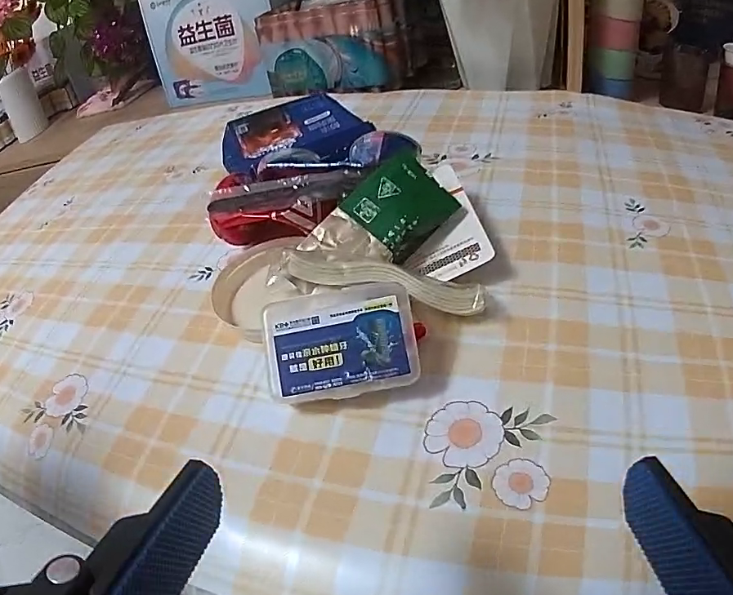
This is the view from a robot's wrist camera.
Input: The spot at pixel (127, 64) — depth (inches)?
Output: 39.8 in
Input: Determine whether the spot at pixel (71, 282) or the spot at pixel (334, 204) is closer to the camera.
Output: The spot at pixel (334, 204)
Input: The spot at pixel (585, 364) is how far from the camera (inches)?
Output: 10.1 in
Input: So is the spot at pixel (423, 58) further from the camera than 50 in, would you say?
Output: Nope
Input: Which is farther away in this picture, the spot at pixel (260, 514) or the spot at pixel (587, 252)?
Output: The spot at pixel (587, 252)
